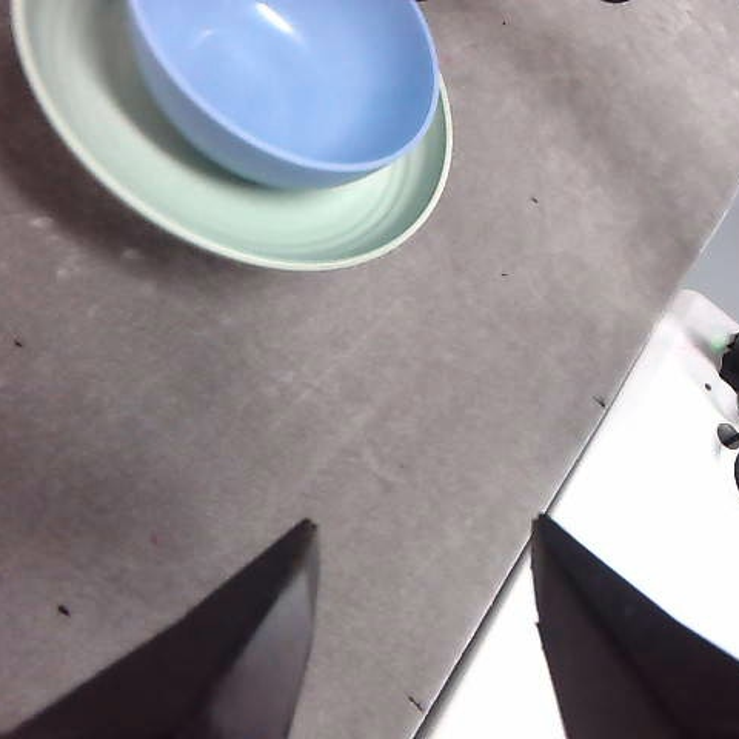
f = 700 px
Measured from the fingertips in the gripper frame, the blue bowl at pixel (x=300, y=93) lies 75 millimeters left, 79 millimeters up and 338 millimeters forward.
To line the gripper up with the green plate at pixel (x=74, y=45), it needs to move 178 millimeters left.
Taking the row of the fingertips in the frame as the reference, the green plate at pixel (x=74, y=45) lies above it.
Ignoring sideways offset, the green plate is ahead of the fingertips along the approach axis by 284 millimeters.
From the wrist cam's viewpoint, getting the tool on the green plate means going up.
